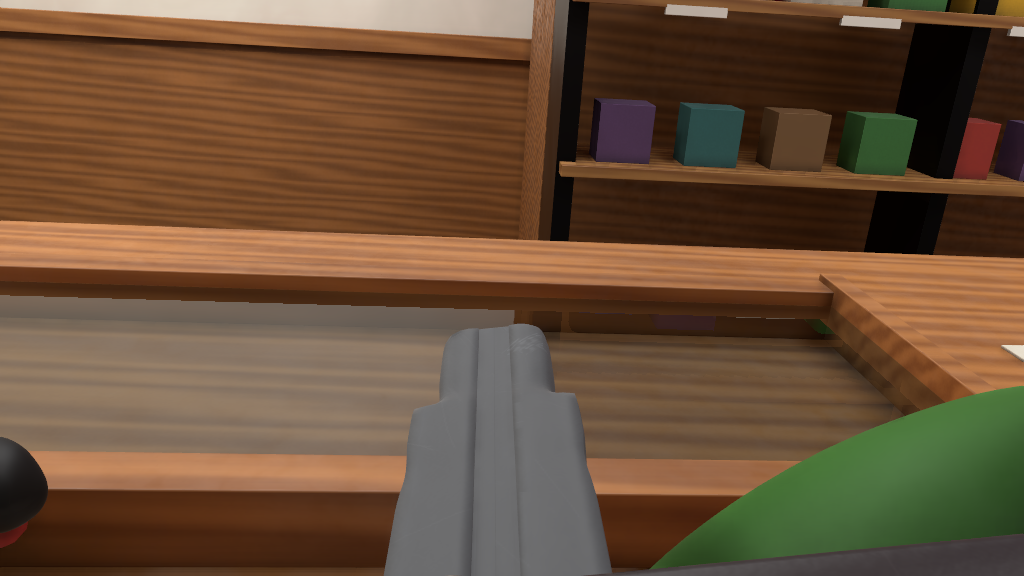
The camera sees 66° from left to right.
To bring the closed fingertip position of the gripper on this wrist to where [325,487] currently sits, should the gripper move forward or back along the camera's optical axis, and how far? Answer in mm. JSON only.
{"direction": "forward", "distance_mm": 420}

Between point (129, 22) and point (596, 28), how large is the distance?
197.7cm

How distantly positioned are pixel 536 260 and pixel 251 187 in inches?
102.54

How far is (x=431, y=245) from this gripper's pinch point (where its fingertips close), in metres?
1.226

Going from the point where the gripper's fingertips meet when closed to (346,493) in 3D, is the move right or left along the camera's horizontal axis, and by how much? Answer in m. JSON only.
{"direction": "left", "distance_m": 0.119}

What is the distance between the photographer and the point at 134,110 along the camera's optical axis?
3.440 metres

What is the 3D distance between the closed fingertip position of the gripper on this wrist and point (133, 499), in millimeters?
508

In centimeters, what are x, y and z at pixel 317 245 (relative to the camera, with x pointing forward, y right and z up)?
(133.9, -33.1, 7.2)

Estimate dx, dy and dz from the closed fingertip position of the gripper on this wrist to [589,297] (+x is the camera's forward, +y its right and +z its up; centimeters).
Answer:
(87.5, 10.5, 0.4)

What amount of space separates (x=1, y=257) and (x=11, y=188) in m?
3.013

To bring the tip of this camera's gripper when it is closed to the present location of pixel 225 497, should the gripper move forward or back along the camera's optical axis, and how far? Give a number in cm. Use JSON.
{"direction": "forward", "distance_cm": 41.2}

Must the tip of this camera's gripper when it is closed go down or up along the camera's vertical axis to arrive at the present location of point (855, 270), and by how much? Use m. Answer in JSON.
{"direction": "up", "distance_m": 0.048}

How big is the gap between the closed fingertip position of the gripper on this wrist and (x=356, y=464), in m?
0.481

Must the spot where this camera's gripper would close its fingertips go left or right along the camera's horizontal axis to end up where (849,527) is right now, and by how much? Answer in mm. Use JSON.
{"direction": "right", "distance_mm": 56}

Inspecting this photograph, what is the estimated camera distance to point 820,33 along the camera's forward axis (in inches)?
108.73

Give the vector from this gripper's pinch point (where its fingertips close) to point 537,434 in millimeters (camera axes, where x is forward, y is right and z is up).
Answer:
(-43, 7, -5)

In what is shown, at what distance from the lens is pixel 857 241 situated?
3.050 m

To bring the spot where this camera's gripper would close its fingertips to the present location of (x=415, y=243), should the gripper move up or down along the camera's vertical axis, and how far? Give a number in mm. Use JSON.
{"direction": "up", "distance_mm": 95}

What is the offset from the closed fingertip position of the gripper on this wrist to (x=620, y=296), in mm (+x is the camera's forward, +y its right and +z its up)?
(877, 146, 6)

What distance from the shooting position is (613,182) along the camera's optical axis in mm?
2900
